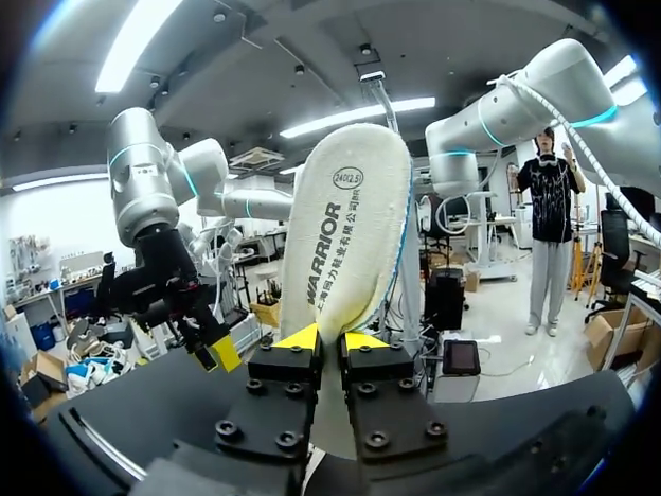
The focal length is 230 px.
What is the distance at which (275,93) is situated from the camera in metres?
3.118

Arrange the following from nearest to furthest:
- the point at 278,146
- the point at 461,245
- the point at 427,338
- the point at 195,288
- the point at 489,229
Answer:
the point at 195,288, the point at 427,338, the point at 489,229, the point at 461,245, the point at 278,146

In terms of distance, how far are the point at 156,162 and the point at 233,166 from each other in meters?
5.753

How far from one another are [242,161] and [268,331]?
166.05 inches

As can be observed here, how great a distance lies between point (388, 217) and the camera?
0.330 feet

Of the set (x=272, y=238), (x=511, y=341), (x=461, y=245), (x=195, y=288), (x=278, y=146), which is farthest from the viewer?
(x=272, y=238)

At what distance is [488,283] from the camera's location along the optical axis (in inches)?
97.79

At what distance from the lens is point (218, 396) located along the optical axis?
1.168ft

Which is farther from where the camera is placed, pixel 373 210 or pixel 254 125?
pixel 254 125

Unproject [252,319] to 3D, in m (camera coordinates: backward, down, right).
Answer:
(-1.852, 0.642, -0.697)

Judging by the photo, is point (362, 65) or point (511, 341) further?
point (362, 65)

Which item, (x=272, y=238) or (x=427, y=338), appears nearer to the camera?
(x=427, y=338)

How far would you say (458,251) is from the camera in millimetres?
4118

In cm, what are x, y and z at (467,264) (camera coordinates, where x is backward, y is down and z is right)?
(-313.1, 27.3, 221.2)

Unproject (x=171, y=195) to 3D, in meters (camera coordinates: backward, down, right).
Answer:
(-0.237, -0.069, -0.212)

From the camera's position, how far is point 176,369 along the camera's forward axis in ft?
1.416

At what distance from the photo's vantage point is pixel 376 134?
4.12 inches

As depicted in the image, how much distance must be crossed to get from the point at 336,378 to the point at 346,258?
61mm

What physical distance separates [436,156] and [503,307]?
2245 mm

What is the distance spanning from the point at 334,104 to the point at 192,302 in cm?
450.3

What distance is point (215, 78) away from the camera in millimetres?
2303

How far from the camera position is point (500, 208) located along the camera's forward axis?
15.040ft

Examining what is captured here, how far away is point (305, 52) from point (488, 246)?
156.45 inches
